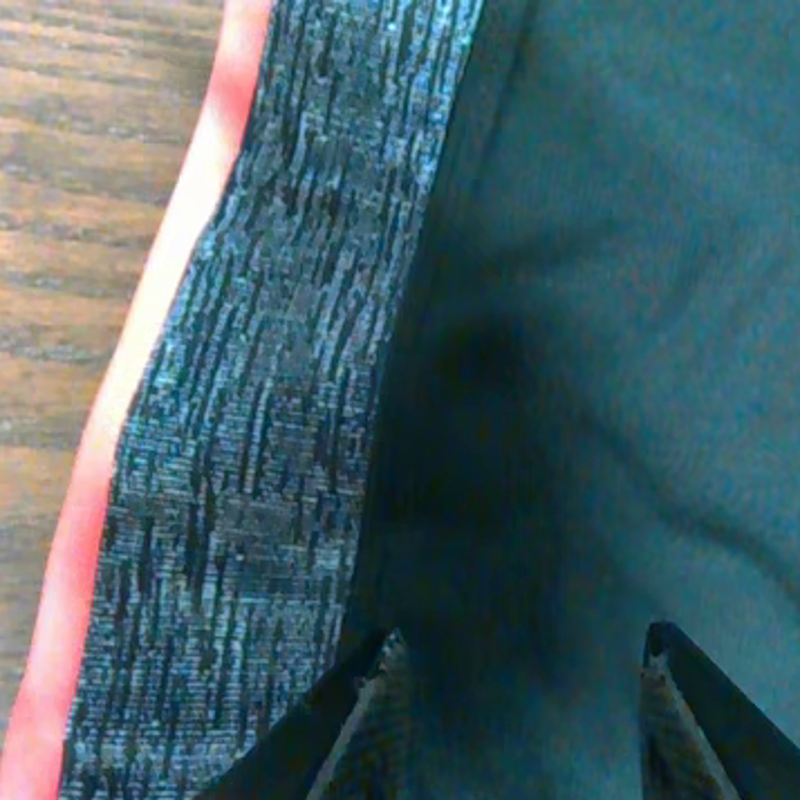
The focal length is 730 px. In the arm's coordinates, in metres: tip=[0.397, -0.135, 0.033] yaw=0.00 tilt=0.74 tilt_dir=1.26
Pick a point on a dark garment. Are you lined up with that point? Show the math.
Dark garment: pixel (794, 393)
Going straight down, the gripper lands at: (447, 641)
Error right in the picture ≈ 0.080 m
Error up in the picture ≈ 0.053 m
Picture right, in the arm's axes = (cos(yaw), sin(yaw)) = (cos(0.00), sin(0.00)) = (1.000, 0.000)
Picture up, in the arm's axes = (-sin(yaw), cos(yaw)) = (0.000, 1.000)
Move = error right × picture right + error up × picture up = 0.080 × (1.000, 0.000) + 0.053 × (0.000, 1.000) = (0.080, 0.053) m
Target = tip + move = (0.397, -0.135) + (0.080, 0.053) = (0.477, -0.082) m
Length of the move = √(0.080² + 0.053²) = 0.096 m
Lined up (within 0.02 m)? 0.096 ≥ 0.02, so no
